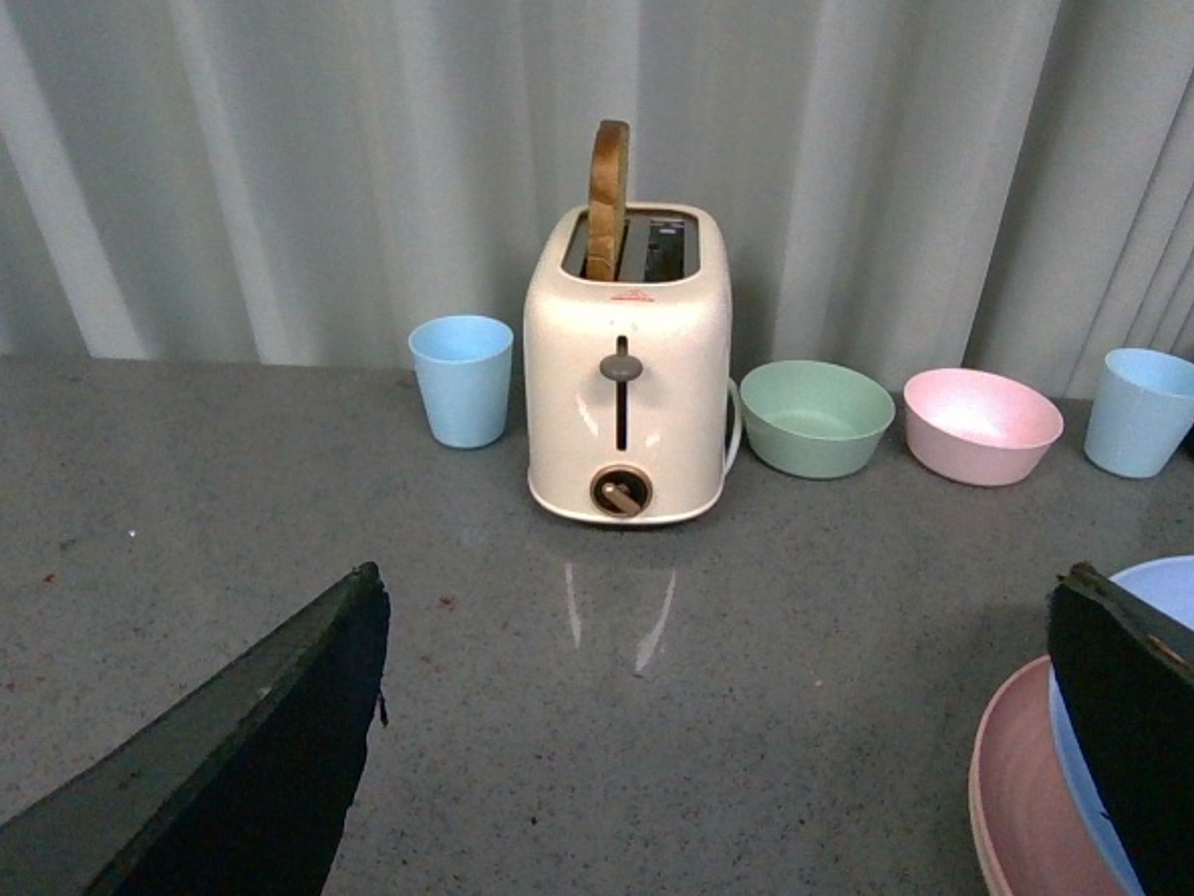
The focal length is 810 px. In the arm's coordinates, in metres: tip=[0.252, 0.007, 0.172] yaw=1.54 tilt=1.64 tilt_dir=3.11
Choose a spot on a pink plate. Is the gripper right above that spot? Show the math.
Pink plate: pixel (1035, 850)
Where the gripper would land: below the image
Offset right in the image ≈ 0.171 m
Offset up in the image ≈ 0.151 m
Image right, in the arm's axes = (cos(yaw), sin(yaw)) = (cos(1.54), sin(1.54)) = (0.031, 1.000)
Image up, in the arm's axes = (-sin(yaw), cos(yaw)) = (-1.000, 0.031)
Move = offset right * image right + offset up * image up = 0.171 * (0.031, 1.000) + 0.151 * (-1.000, 0.031) = (-0.146, 0.176) m
New position = tip + move = (0.252, 0.007) + (-0.146, 0.176) = (0.106, 0.183) m
Distance to move = sqrt((-0.146)^2 + 0.176^2) = 0.229 m
Lined up (within 0.02 m)? 0.229 >= 0.02, so no
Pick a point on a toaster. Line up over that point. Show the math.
Toaster: pixel (629, 391)
Where the gripper would land: below the image
Offset right in the image ≈ -0.014 m
Offset up in the image ≈ 0.349 m
Image right, in the arm's axes = (cos(yaw), sin(yaw)) = (cos(1.54), sin(1.54)) = (0.031, 1.000)
Image up, in the arm's axes = (-sin(yaw), cos(yaw)) = (-1.000, 0.031)
Move = offset right * image right + offset up * image up = -0.014 * (0.031, 1.000) + 0.349 * (-1.000, 0.031) = (-0.349, -0.003) m
New position = tip + move = (0.252, 0.007) + (-0.349, -0.003) = (-0.097, 0.004) m
Distance to move = sqrt((-0.349)^2 + (-0.003)^2) = 0.349 m
Lined up already (within 0.02 m)? 0.349 >= 0.02, so no
